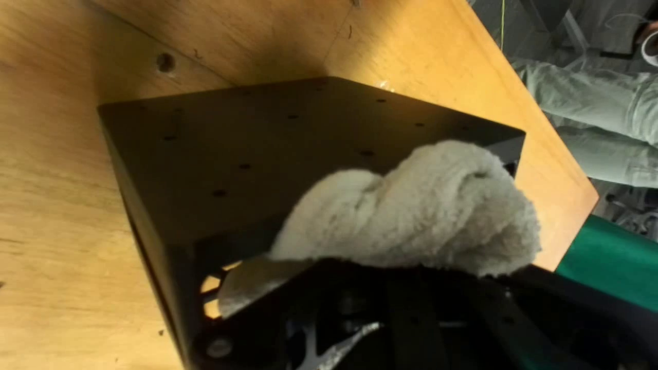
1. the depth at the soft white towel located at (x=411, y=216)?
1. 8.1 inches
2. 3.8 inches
2
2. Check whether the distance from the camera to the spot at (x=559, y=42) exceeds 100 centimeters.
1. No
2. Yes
2
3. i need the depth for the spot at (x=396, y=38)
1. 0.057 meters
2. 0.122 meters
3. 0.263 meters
3
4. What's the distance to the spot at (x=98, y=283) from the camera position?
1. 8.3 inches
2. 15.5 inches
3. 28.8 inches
1
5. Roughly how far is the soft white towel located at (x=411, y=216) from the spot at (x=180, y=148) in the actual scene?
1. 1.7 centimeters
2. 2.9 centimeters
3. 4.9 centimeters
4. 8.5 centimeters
4
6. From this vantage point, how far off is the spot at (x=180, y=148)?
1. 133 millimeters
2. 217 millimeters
1
